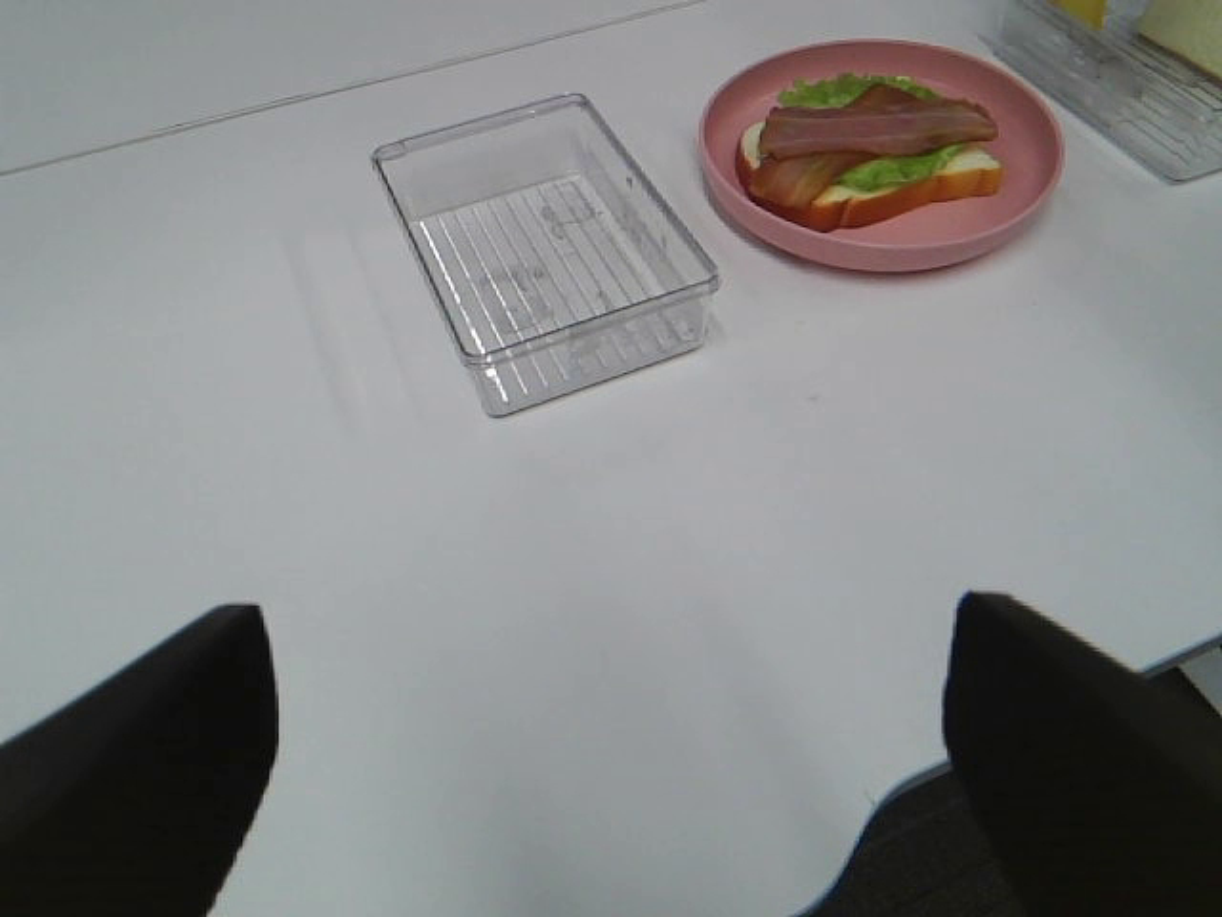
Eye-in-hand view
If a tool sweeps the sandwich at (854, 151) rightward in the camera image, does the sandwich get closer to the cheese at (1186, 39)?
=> yes
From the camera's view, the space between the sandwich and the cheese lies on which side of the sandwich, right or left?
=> right
